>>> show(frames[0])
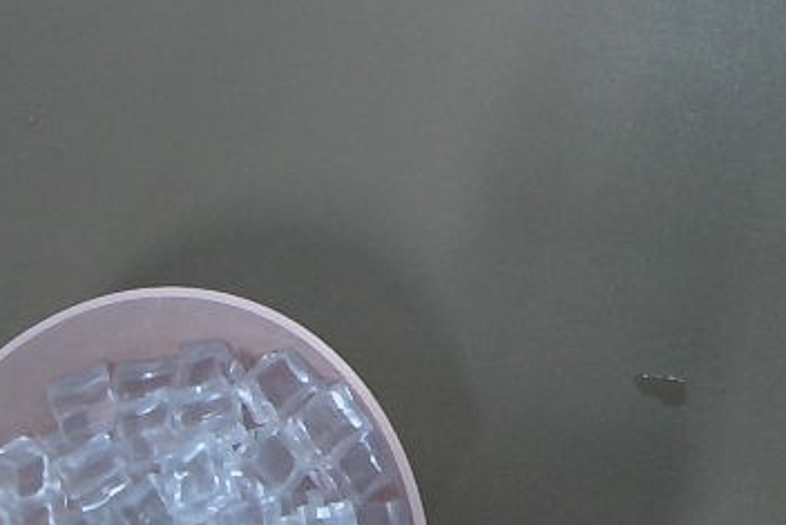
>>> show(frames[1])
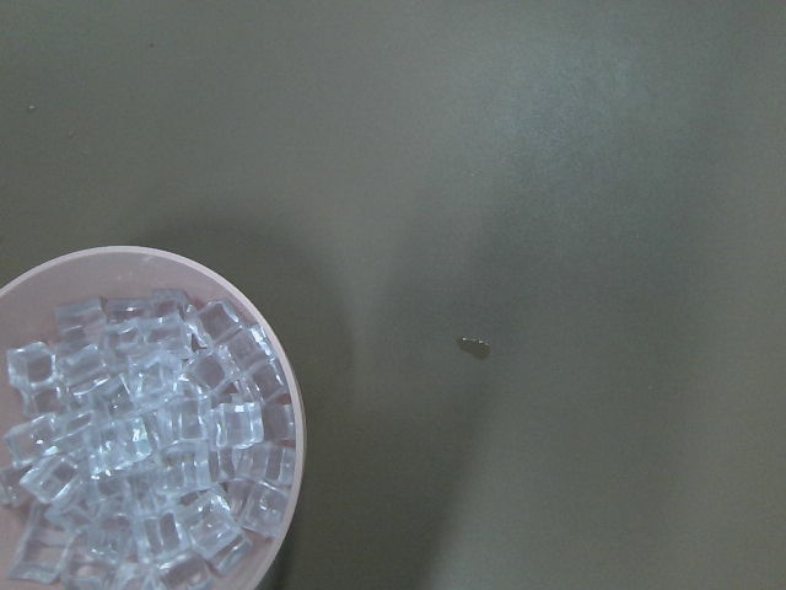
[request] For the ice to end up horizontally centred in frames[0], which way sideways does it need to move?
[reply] right
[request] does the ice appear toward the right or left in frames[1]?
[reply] left
